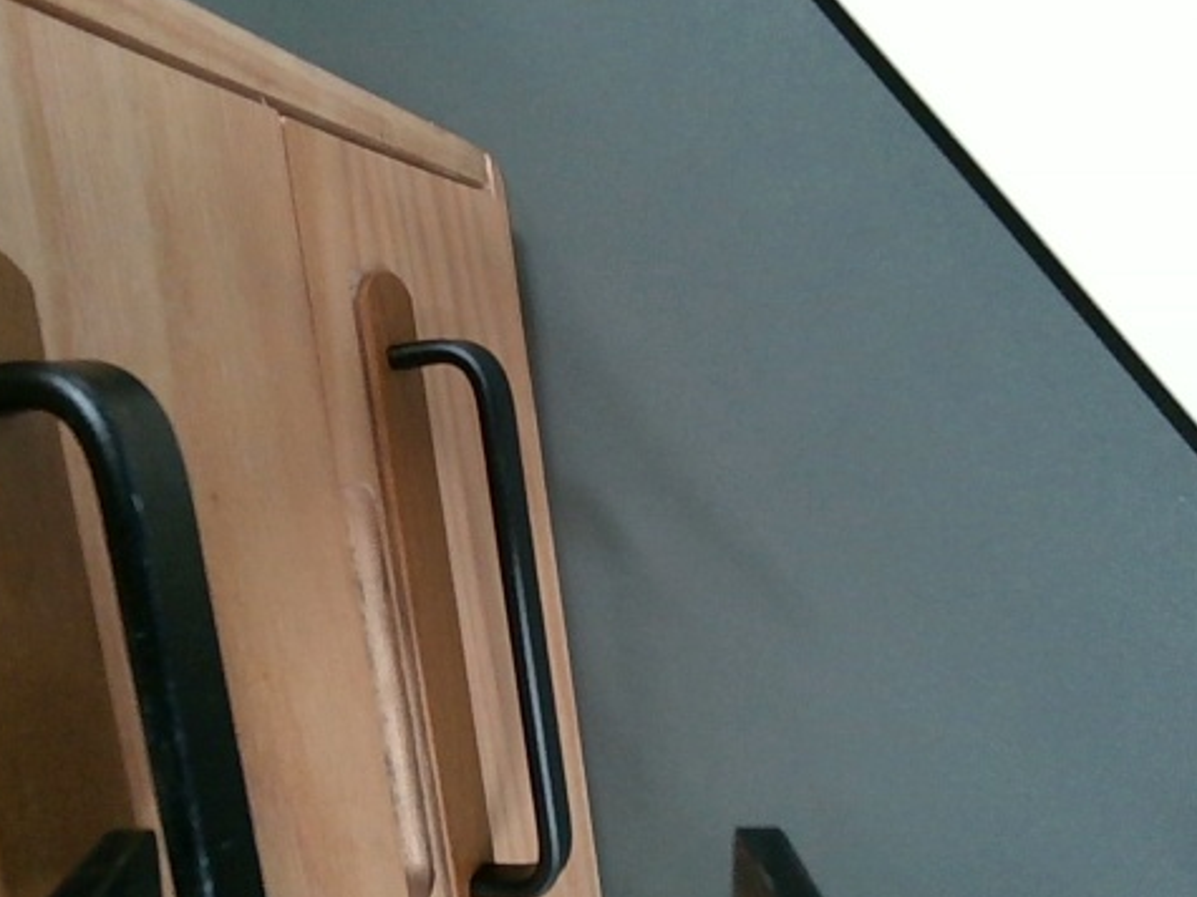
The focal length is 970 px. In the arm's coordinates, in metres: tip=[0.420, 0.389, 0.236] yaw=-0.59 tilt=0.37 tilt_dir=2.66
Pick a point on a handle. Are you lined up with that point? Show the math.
Handle: pixel (500, 883)
Spot straight below the gripper: (707, 541)
Offset right in the picture ≈ -0.037 m
Offset up in the picture ≈ -0.081 m
Picture right, in the arm's axes = (cos(yaw), sin(yaw)) = (cos(-0.59), sin(-0.59)) = (0.831, -0.556)
Picture up, in the arm's axes = (-sin(yaw), cos(yaw)) = (0.556, 0.831)
Move = offset right × picture right + offset up × picture up = -0.037 × (0.831, -0.556) + (-0.081) × (0.556, 0.831) = (-0.076, -0.047) m
Goal = tip + move = (0.420, 0.389) + (-0.076, -0.047) = (0.344, 0.342) m
Distance to move = √((-0.076)² + (-0.047)²) = 0.089 m
Lined up (within 0.02 m)? 0.089 ≥ 0.02, so no
